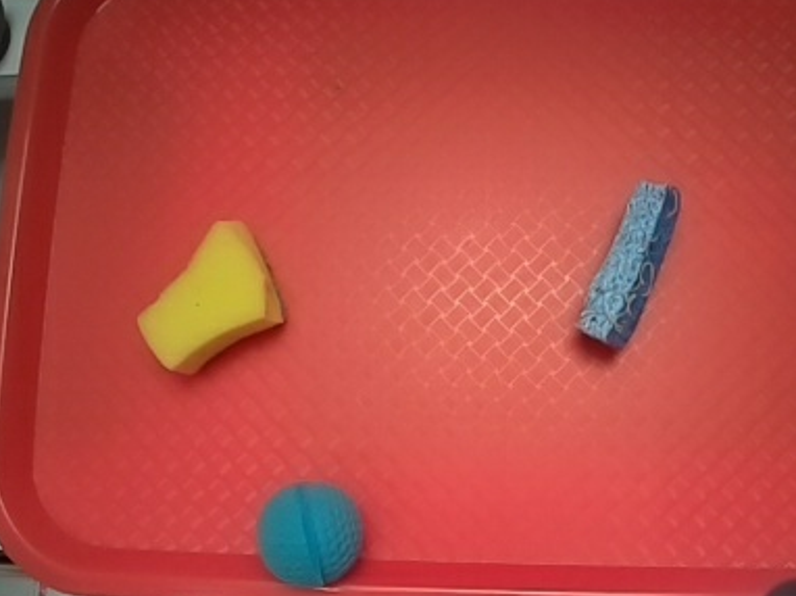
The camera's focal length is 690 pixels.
Confirm or deny: the ball is wider than 6 centimetres.
A: Yes B: No
=> B: No
